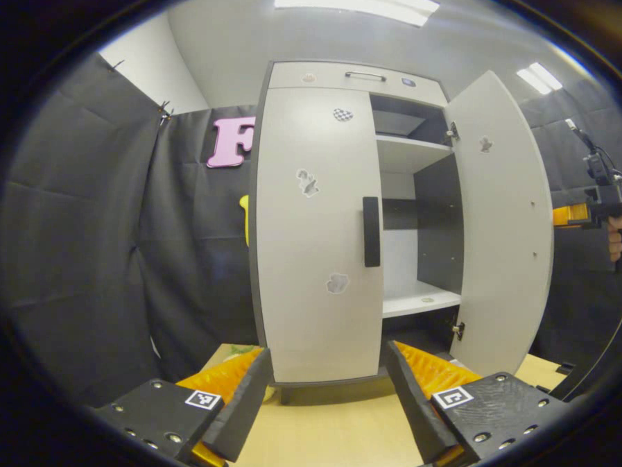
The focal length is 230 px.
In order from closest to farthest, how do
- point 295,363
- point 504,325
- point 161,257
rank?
1. point 504,325
2. point 295,363
3. point 161,257

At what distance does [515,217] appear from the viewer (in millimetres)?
305

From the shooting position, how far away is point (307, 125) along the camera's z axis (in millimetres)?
452

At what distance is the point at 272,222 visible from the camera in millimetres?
441

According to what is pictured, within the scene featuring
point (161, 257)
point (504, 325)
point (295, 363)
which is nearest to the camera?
point (504, 325)

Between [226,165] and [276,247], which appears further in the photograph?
[226,165]

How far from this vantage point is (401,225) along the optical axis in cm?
74.3

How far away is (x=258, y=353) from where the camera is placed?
137 millimetres

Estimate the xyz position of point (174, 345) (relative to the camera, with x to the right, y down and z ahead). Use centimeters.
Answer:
(-75.1, 67.1, 88.0)

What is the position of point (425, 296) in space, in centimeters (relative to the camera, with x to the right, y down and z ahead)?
(32.7, 20.7, 55.4)

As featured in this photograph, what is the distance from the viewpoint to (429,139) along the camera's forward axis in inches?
22.43

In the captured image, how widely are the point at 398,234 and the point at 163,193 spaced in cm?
108.2

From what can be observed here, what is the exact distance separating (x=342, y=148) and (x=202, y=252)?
2.643 ft

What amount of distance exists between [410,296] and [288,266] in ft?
1.27

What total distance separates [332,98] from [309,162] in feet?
0.71

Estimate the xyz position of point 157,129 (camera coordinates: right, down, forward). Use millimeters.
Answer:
(-894, -677, 912)

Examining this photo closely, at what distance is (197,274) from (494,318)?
111.9 cm

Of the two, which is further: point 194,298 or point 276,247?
point 194,298

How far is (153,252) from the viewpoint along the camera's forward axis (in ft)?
2.88

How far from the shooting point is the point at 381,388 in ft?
1.85

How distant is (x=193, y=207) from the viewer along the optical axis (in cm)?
93.7

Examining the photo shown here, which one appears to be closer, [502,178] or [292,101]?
[502,178]

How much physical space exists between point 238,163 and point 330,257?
80.2cm
